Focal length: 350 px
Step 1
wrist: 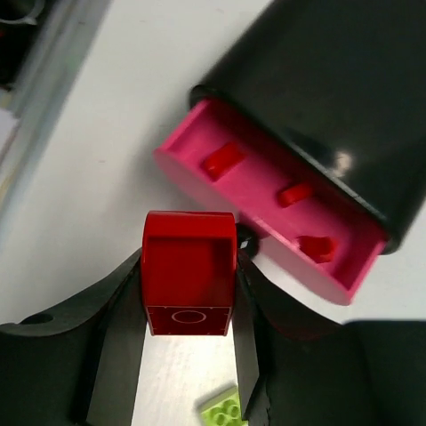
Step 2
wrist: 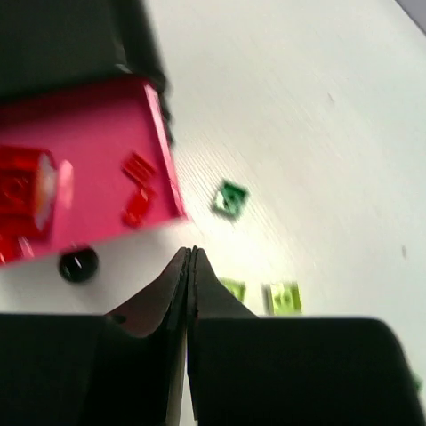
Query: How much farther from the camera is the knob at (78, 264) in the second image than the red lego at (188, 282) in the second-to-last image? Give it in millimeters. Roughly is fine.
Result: 133mm.
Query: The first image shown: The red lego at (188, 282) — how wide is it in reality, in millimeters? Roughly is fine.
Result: 33mm.
